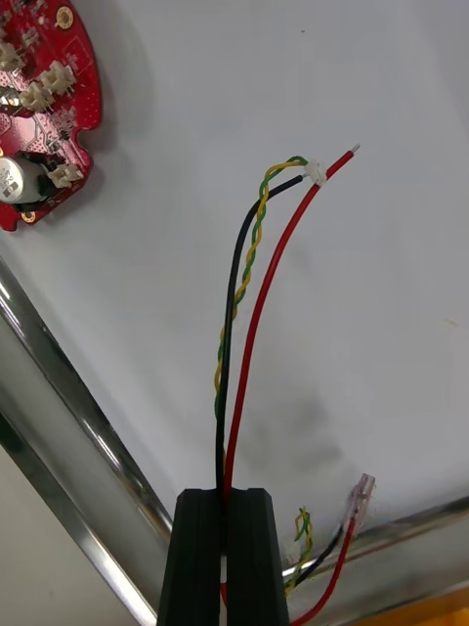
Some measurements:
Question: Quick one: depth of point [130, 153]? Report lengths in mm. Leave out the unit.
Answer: 150

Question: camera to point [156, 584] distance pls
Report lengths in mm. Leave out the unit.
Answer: 172

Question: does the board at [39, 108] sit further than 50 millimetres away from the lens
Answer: Yes

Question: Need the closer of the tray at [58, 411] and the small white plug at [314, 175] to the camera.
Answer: small white plug

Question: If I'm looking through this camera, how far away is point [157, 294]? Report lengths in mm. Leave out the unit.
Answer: 163

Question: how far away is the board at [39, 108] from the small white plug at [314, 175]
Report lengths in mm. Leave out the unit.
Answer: 101

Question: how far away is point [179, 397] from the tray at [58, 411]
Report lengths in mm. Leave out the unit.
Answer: 54

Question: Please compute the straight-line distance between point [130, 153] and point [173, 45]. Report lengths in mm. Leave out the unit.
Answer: 41

